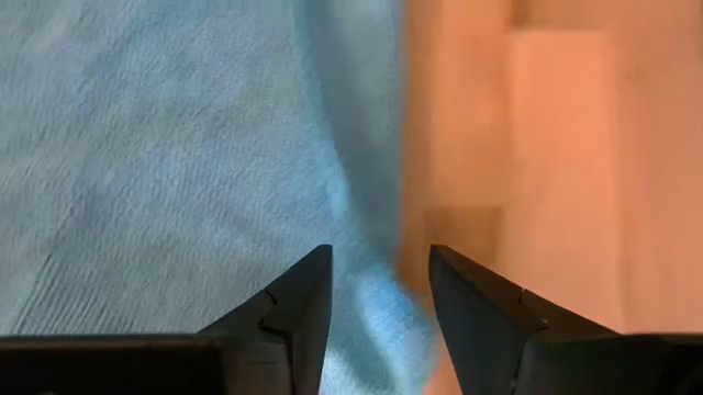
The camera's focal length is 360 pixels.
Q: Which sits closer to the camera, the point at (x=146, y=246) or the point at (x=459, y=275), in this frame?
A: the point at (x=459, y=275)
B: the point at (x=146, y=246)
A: A
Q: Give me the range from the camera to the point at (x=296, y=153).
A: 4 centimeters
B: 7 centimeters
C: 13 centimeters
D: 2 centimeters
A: C
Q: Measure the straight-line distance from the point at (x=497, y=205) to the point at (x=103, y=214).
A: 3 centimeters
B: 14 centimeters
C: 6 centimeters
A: B
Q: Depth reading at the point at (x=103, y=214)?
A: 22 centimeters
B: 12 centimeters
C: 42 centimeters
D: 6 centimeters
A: B
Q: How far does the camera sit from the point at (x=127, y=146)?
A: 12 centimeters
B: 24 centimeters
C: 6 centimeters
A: A
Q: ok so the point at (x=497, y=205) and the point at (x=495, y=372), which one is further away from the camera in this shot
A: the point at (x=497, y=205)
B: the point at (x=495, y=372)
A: A
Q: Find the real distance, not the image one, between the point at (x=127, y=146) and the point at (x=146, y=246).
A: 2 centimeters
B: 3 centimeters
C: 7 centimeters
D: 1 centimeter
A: B
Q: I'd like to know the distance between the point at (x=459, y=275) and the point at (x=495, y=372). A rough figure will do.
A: 2 centimeters.
